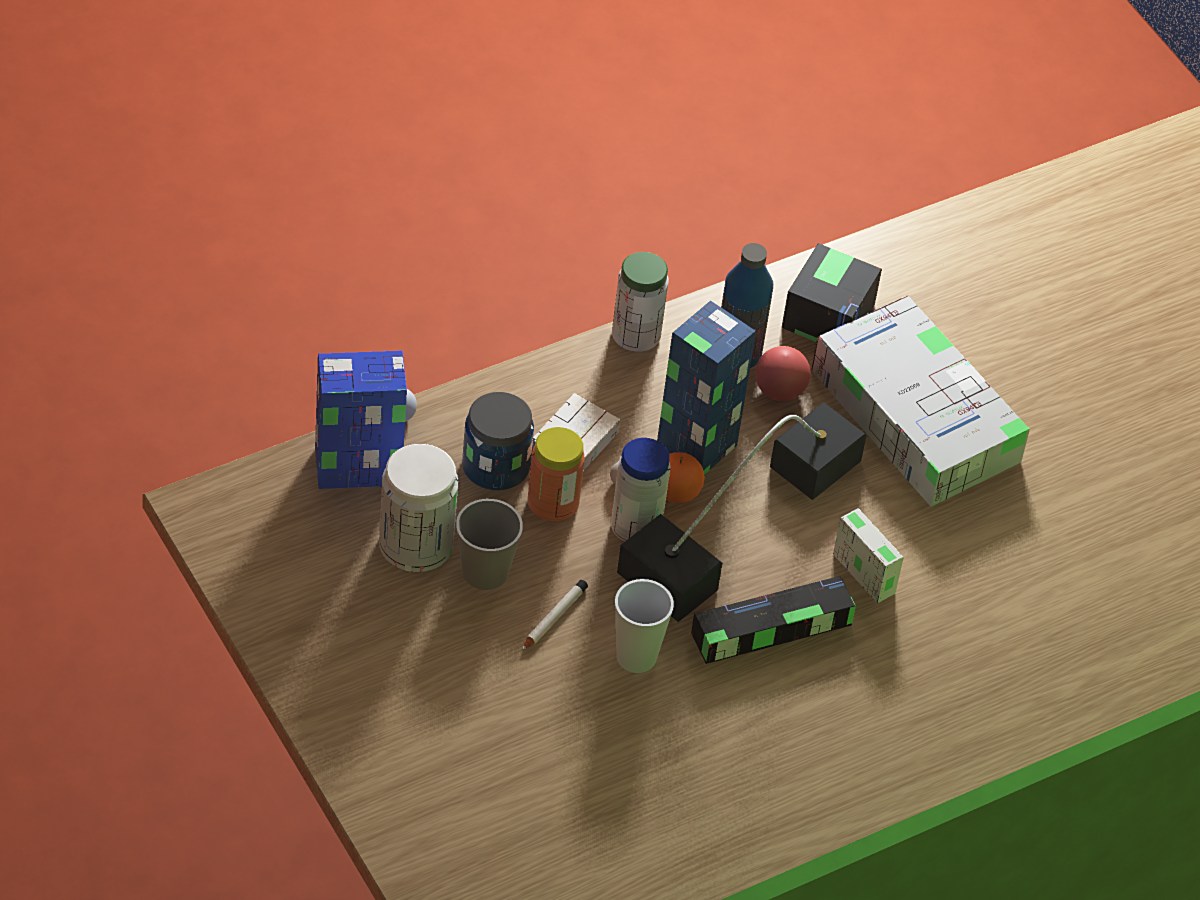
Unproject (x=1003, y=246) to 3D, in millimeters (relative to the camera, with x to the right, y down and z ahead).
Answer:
(511, -258, 4724)

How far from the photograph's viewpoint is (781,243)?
558.3 centimetres

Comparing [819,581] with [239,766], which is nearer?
[819,581]

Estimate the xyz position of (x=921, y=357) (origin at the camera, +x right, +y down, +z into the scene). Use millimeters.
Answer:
(389, -112, 4508)

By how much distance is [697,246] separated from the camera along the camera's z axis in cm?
556.6

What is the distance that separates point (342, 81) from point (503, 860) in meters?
1.957

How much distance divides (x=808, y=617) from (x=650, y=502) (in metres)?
0.226

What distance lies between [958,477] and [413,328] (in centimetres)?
122.8

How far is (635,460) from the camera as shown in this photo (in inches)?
168.46

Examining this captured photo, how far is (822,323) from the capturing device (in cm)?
456.6

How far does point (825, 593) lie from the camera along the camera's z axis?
429.9cm

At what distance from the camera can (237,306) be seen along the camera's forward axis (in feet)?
17.783

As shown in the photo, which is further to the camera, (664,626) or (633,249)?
(633,249)

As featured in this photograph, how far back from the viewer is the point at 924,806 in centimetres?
416.8

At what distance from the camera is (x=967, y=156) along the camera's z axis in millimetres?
5730

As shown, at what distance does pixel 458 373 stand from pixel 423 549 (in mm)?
1112

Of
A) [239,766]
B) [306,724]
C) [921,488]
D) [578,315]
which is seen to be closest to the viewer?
[306,724]
